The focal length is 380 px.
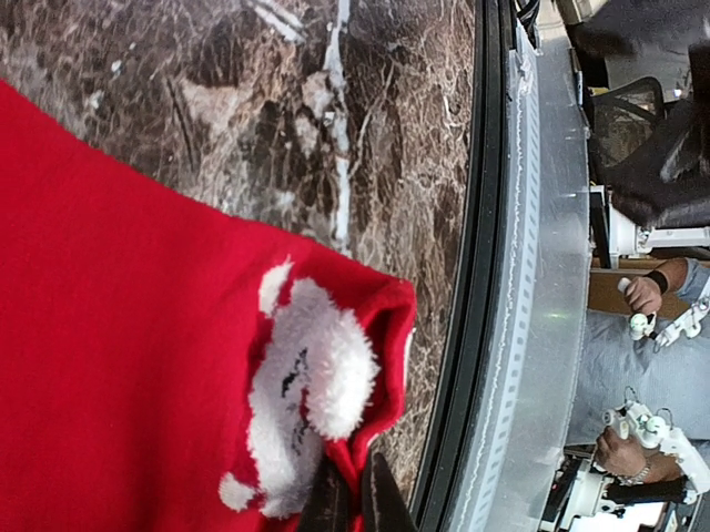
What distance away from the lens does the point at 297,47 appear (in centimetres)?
9.4

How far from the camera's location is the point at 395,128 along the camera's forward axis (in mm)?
130

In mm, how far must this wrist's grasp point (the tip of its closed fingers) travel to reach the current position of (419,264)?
79

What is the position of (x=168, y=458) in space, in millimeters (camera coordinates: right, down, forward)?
(-34, 37, 61)

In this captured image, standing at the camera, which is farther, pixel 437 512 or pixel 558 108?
pixel 558 108

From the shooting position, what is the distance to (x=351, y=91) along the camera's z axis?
111mm

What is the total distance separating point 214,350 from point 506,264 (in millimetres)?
187

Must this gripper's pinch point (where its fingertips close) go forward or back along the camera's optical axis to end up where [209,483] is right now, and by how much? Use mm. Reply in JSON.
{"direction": "back", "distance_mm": 24}

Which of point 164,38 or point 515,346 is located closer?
point 164,38

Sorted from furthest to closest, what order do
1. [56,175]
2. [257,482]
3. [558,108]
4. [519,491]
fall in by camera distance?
[558,108]
[519,491]
[257,482]
[56,175]

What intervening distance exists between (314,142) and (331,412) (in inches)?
2.74

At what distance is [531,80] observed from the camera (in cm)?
27.7

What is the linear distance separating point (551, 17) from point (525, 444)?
0.582m

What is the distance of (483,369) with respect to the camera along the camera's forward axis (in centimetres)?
19.7

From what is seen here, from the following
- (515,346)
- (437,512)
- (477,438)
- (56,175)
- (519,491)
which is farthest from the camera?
(519,491)

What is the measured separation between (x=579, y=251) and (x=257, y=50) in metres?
0.508

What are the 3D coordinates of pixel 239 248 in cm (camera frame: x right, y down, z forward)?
(-2.2, -0.4, 7.7)

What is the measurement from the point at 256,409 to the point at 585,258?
22.98 inches

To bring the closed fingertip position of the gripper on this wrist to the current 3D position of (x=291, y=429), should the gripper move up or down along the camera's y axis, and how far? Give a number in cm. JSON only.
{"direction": "up", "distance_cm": 1.7}

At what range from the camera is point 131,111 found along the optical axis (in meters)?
0.063

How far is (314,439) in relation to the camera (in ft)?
0.250

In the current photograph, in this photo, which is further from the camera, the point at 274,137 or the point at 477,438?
the point at 477,438

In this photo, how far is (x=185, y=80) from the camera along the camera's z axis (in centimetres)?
7.2

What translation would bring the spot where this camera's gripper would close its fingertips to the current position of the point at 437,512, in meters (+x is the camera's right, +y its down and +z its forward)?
(0.047, 0.079, 0.080)

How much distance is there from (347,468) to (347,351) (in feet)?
0.086

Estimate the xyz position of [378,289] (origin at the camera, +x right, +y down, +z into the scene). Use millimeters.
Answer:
(8, 5, 90)

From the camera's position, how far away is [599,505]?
2.032ft
